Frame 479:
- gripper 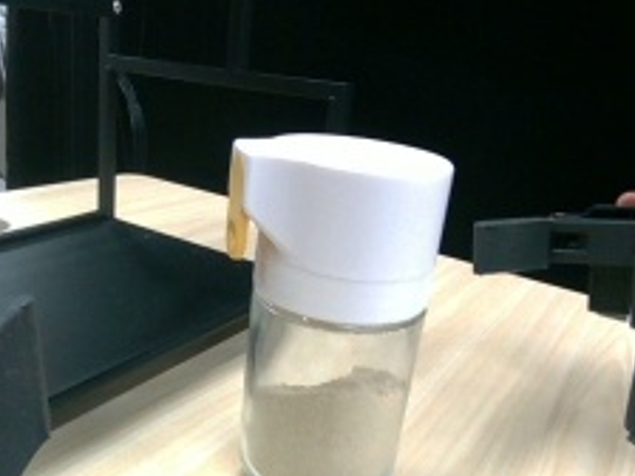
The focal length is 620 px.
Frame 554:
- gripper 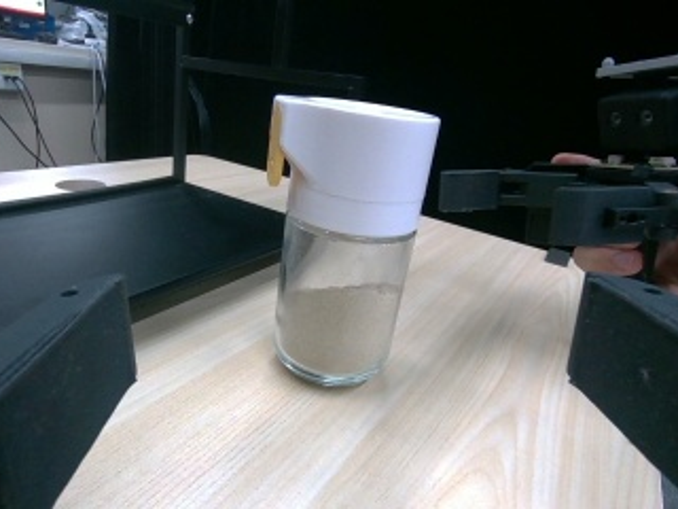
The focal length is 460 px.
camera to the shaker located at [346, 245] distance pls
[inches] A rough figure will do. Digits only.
8
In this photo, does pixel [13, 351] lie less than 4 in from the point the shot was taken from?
yes
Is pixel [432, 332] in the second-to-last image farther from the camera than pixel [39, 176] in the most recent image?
no
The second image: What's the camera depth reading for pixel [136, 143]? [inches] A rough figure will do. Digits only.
59
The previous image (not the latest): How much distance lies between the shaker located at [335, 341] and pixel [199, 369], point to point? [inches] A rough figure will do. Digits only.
6
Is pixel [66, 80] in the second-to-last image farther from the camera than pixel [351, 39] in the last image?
yes
